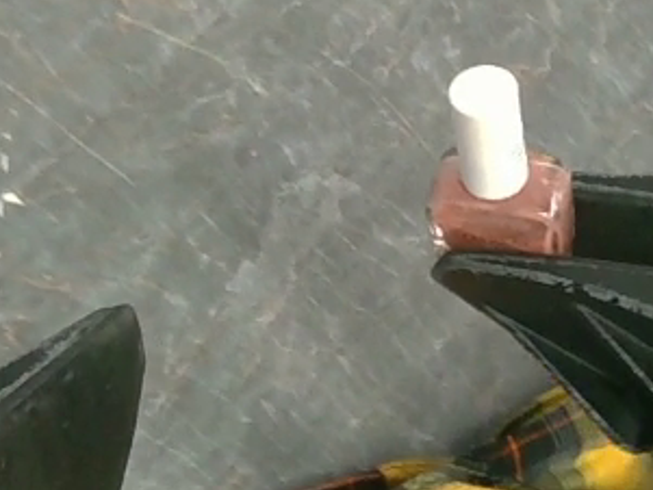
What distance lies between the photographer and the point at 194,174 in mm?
474

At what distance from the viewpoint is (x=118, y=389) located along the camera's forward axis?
14.1cm

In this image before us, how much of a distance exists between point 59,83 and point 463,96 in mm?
300

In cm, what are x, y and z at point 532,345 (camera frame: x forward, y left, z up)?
(25.0, -5.6, -2.7)

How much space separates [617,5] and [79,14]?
41.1cm

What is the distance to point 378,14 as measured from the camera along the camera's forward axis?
571mm

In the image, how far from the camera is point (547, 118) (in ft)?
2.00

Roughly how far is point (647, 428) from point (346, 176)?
0.29m

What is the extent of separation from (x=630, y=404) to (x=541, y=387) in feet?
0.93

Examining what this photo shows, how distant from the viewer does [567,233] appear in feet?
0.79

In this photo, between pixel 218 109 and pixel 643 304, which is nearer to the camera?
pixel 643 304

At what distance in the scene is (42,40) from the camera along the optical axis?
0.46 meters

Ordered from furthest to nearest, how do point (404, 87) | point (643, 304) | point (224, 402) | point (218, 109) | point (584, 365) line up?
point (404, 87)
point (218, 109)
point (224, 402)
point (584, 365)
point (643, 304)

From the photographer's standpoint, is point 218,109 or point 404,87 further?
point 404,87

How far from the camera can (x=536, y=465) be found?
45.0cm

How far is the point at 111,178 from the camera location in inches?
17.84

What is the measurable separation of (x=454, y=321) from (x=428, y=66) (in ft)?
0.54

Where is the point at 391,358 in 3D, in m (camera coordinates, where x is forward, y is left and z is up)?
(0.489, -0.035, -0.059)

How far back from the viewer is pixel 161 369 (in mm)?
432

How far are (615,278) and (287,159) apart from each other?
11.71 inches

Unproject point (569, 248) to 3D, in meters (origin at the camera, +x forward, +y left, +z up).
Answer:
(0.243, -0.065, -0.001)

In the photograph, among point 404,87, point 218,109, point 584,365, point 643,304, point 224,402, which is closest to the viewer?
point 643,304
